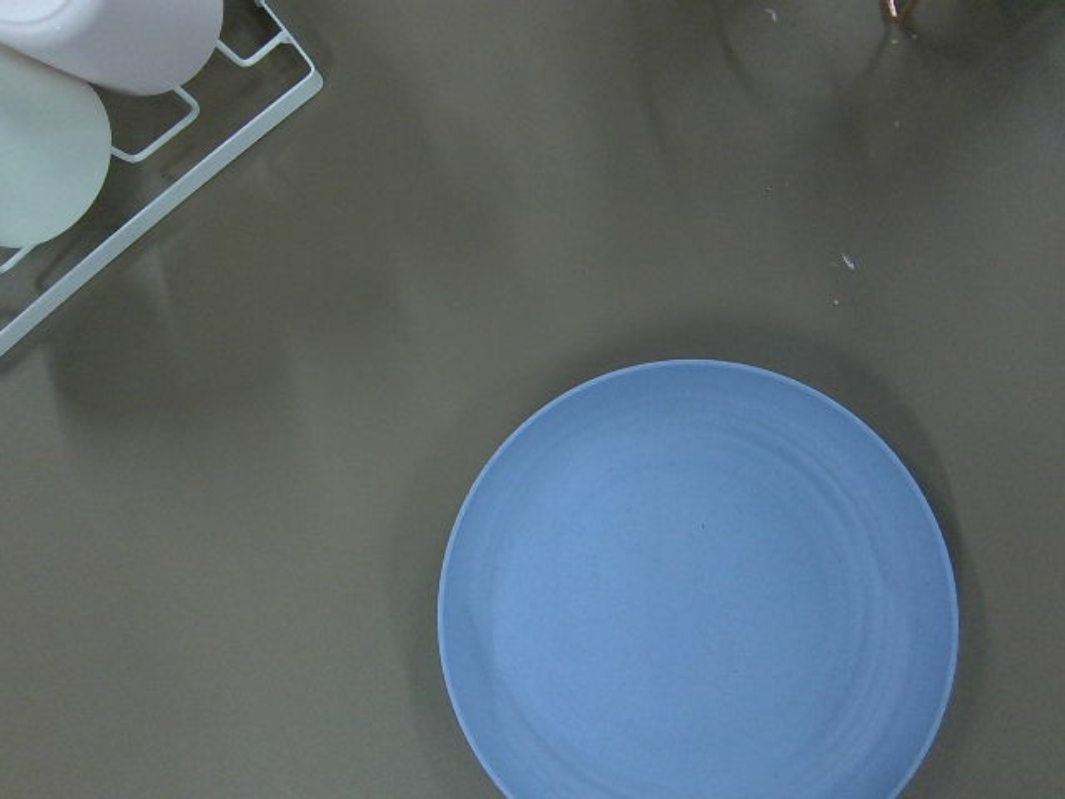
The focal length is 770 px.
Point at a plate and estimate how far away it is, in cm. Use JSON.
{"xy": [701, 600], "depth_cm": 36.1}
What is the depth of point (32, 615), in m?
0.38
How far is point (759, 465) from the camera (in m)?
0.36
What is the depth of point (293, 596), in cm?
37.6
